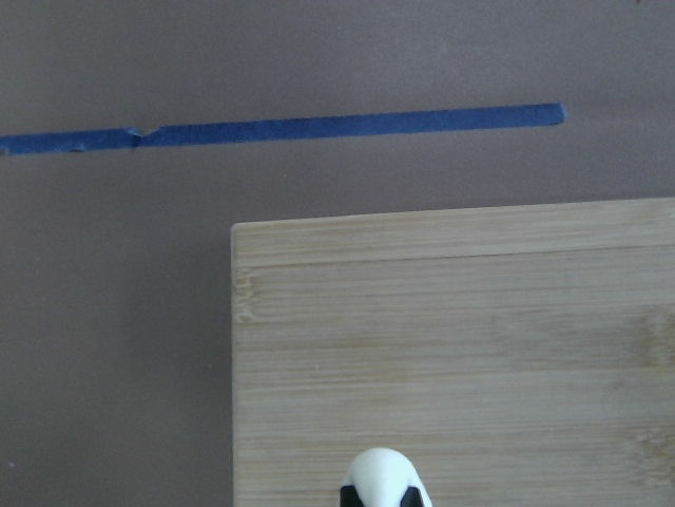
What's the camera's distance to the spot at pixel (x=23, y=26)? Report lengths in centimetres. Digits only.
24.4
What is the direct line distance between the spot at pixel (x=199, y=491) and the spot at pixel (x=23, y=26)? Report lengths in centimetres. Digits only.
24.1
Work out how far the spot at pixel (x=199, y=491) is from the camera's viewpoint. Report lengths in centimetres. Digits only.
21.0
